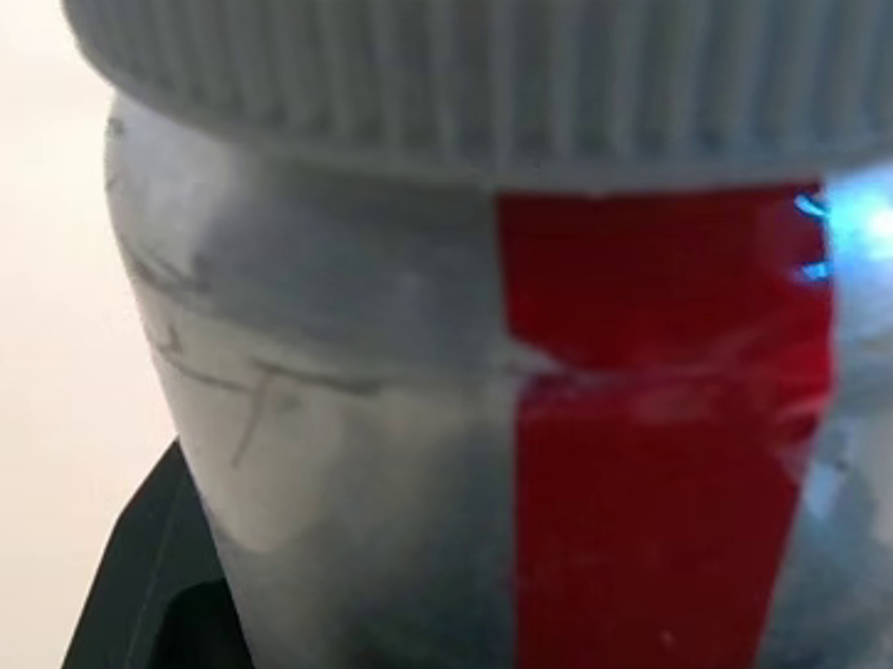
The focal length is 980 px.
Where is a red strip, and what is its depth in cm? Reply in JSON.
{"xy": [682, 307], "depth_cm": 5.3}
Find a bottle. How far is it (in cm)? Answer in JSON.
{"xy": [593, 72], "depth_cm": 4.8}
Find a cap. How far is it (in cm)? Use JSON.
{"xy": [324, 11], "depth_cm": 4.8}
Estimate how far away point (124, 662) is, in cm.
7.6
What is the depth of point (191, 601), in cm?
8.2
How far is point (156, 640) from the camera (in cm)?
7.7
